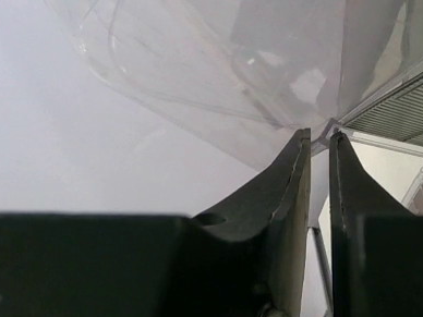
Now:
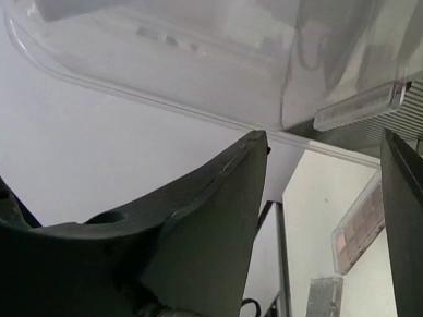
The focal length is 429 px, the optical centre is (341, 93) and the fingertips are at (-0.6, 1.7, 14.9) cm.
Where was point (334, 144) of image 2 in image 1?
[386, 135]
